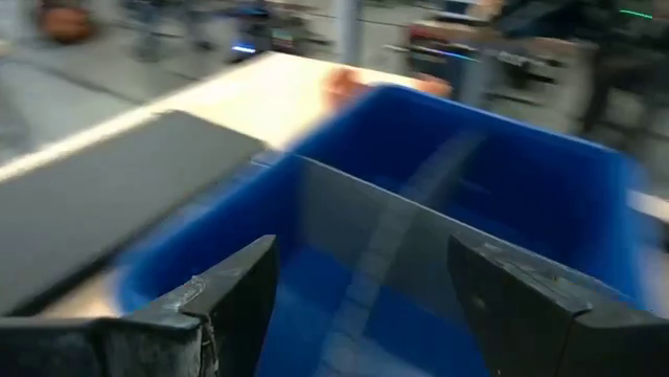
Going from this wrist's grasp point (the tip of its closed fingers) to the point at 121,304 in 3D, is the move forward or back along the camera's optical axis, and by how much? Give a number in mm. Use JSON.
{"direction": "forward", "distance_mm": 166}

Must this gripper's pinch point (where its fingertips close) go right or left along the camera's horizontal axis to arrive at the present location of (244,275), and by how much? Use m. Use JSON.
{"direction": "left", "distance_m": 0.031}

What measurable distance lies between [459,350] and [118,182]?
65.3 centimetres

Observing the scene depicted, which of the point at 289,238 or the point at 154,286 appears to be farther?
the point at 289,238

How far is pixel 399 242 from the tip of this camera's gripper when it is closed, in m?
0.347

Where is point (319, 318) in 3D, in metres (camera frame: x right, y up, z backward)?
(-0.024, -0.175, -0.464)

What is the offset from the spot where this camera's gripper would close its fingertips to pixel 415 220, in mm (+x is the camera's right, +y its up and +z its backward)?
(86, -17, -307)

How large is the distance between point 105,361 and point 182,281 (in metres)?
0.342

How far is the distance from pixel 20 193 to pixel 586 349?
844 millimetres

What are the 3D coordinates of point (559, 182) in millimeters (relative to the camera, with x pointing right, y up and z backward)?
(346, 13, -522)

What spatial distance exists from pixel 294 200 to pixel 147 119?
0.581 m

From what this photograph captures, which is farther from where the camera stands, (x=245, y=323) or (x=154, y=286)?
(x=154, y=286)

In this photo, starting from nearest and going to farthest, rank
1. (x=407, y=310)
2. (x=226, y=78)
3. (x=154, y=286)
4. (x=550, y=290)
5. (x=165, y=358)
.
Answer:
(x=165, y=358)
(x=550, y=290)
(x=154, y=286)
(x=407, y=310)
(x=226, y=78)

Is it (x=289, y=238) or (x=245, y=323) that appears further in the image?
(x=289, y=238)

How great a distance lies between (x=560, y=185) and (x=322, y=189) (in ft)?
1.223

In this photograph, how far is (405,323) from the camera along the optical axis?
0.459 metres

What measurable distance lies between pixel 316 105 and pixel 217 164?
1.254 ft

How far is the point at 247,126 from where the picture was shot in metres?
0.865

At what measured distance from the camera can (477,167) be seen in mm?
575

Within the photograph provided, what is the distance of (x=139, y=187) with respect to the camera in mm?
631

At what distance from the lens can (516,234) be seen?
1.904 feet

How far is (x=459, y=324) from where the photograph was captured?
452 millimetres

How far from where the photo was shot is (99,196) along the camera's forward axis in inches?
24.13

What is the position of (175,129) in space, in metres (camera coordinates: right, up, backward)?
(-0.387, 0.148, -0.805)

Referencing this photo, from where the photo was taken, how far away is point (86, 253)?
0.512 metres

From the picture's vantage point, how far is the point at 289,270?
0.516 metres

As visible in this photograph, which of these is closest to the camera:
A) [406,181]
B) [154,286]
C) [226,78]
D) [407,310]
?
[154,286]
